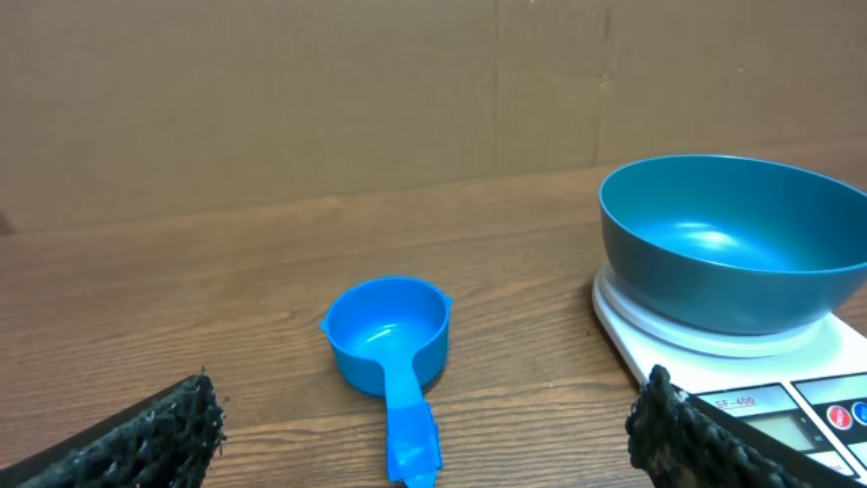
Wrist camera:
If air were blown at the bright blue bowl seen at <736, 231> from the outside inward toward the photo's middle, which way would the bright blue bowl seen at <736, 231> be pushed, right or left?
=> left
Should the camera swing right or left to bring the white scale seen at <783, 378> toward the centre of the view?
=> right
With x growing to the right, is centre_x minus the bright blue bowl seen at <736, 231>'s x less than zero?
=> yes
